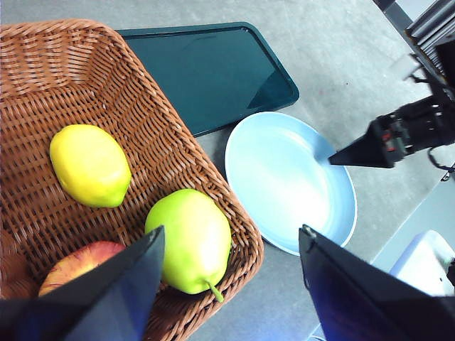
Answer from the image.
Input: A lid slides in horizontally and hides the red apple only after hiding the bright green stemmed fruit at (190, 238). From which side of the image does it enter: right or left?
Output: right
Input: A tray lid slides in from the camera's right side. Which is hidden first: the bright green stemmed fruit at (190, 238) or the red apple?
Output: the bright green stemmed fruit
